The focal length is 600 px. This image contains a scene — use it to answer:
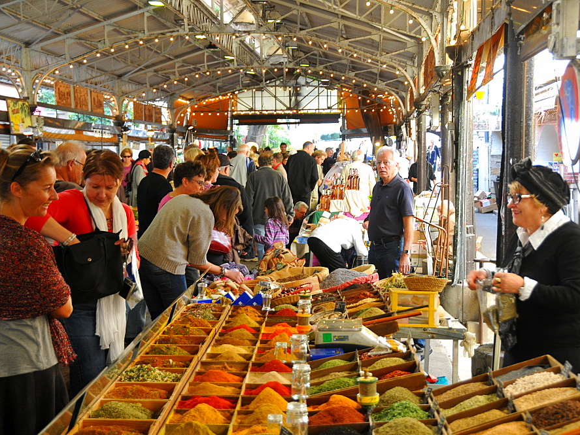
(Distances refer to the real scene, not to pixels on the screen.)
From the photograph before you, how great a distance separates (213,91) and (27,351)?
24.4 metres

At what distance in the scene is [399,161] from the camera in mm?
5379

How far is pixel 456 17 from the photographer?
735 cm

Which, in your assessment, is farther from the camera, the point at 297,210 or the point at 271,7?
the point at 271,7

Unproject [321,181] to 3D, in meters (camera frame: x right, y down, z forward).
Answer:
(0.58, -0.66, 11.06)

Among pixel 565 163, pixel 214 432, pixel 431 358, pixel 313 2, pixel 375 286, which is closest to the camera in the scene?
pixel 214 432

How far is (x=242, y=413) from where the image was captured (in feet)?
7.43

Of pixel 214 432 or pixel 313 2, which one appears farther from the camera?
pixel 313 2

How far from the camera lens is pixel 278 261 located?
6.60m

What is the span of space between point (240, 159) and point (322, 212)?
6.54 feet

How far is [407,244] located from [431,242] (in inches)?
97.8

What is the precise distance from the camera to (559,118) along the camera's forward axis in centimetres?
321

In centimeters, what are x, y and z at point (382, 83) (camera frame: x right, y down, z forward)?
(300, -433, 1951)

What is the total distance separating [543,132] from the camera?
340cm

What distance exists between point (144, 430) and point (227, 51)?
58.0ft

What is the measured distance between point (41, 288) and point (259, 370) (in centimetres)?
100

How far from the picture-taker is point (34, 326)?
2.44m

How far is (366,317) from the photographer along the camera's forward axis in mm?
3461

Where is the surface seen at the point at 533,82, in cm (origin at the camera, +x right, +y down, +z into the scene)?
(181, -101, 448)

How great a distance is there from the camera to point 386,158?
5224mm

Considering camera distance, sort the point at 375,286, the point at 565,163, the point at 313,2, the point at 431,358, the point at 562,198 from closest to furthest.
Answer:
the point at 562,198 < the point at 565,163 < the point at 375,286 < the point at 431,358 < the point at 313,2

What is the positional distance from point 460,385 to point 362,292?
1.85 metres

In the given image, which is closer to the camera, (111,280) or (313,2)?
(111,280)
